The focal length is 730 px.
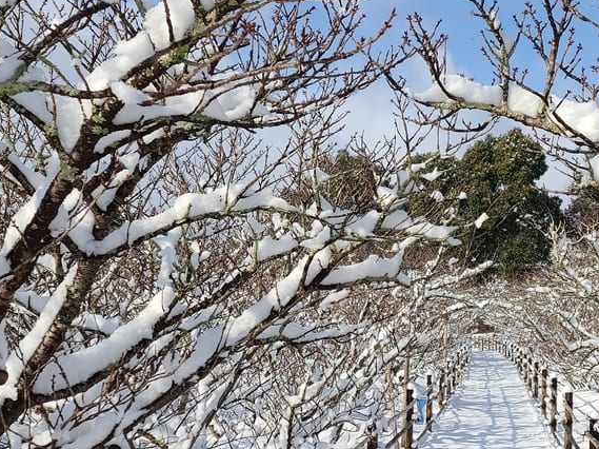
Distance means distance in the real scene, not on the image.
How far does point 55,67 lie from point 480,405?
19138mm

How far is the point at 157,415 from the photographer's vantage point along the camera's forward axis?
7547 mm

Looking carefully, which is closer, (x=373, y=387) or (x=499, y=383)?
(x=373, y=387)

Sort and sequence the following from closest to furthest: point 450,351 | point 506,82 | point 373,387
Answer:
point 506,82 < point 373,387 < point 450,351

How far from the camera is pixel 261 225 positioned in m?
5.22

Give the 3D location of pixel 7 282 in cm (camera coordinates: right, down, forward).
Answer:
(-111, 24, 292)

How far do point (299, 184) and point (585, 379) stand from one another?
14.4 m

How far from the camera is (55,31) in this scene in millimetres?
2542

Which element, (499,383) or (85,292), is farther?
(499,383)

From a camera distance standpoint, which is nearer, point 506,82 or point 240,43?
point 240,43

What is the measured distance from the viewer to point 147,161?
371 centimetres

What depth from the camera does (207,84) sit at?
262 cm

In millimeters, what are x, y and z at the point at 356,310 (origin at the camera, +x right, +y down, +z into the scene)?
(1119, 1670, 13845)

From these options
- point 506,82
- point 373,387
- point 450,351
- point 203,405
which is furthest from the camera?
point 450,351

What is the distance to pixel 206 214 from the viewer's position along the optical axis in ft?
12.1

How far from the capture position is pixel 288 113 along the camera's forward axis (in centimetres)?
346

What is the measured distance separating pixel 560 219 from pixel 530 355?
11.1m

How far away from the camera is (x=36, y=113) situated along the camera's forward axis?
288 centimetres

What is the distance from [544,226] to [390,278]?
3039 cm

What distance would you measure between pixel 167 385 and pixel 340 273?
1278mm

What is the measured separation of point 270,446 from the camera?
29.3 ft

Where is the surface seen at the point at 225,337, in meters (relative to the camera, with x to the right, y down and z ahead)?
(-0.41, 0.65, 4.14)

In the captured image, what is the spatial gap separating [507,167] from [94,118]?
29976mm
